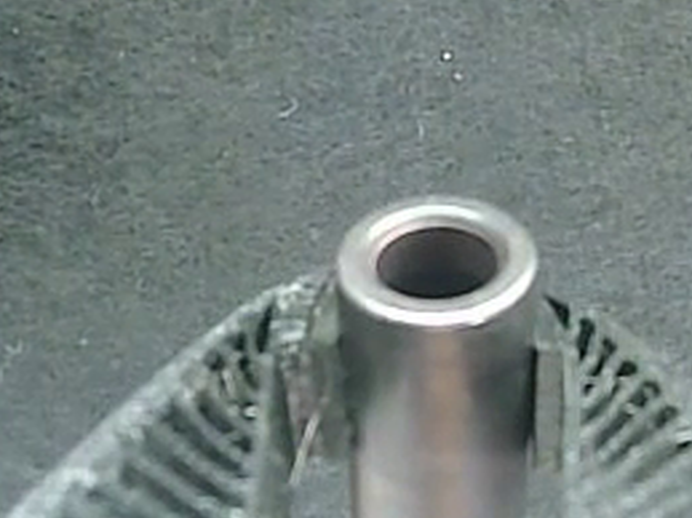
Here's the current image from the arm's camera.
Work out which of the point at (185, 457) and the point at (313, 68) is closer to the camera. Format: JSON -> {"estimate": "point at (185, 457)"}
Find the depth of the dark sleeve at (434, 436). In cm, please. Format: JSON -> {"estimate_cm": 12.1}
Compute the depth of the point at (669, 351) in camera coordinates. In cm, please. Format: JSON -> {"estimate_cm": 23.2}
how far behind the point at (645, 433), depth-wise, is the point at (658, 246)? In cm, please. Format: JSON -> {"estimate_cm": 12.7}
